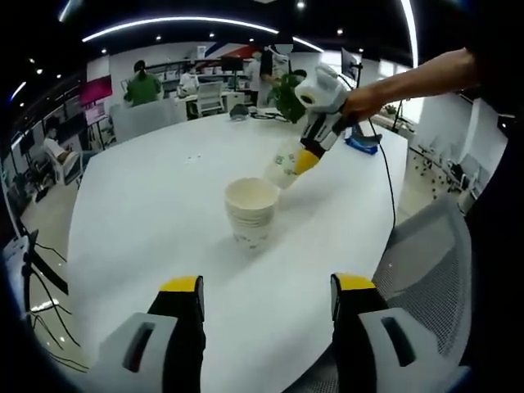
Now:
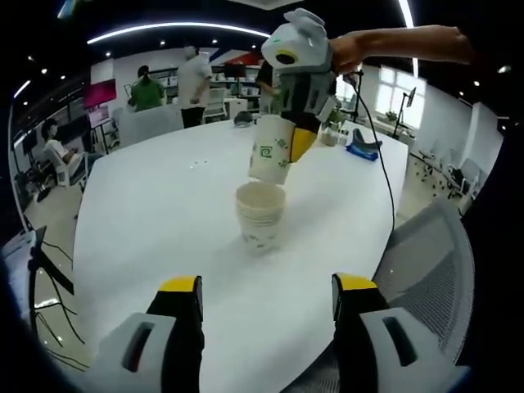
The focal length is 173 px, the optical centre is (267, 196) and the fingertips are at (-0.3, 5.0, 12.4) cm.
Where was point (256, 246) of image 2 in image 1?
[248, 246]
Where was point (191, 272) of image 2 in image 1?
[188, 270]
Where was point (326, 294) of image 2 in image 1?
[324, 293]
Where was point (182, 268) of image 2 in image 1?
[177, 266]
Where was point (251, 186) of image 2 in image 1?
[241, 182]
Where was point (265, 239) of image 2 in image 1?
[258, 240]
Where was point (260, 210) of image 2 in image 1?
[251, 209]
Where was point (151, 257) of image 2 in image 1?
[146, 255]
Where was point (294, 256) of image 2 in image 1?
[289, 255]
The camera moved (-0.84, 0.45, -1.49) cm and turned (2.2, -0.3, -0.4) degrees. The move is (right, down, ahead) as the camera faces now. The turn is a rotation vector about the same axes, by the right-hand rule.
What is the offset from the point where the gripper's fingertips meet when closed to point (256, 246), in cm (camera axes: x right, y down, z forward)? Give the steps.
Same point in image 1: (248, 246)
Lens distortion: small
With the camera's turn undone = (248, 246) rotated by (-2.2, 0.3, 0.4) degrees = (248, 253)
Disparity in x = 248 - 256 = -8 px, too small to triangulate
Depth ≈ 29.7 cm
Right of the camera ≈ -1.9 cm
Down from the camera ≈ 8.8 cm
Offset = (right, down, depth) - fingertips = (-1.9, 8.8, 29.7) - (-0.3, 5.0, 12.4) = (-1.6, 3.8, 17.3) cm
If I closed now, would that point be between the fingertips? no
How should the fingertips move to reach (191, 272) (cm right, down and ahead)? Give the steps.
Same point in image 1: (188, 270)
Lens distortion: too large to triangulate
Depth ≈ 25.5 cm
Right of the camera ≈ -13.0 cm
Down from the camera ≈ 13.0 cm
Offset = (right, down, depth) - fingertips = (-13.0, 13.0, 25.5) - (-0.3, 5.0, 12.4) = (-12.7, 8.0, 13.1) cm
If I closed now, would that point be between the fingertips? no
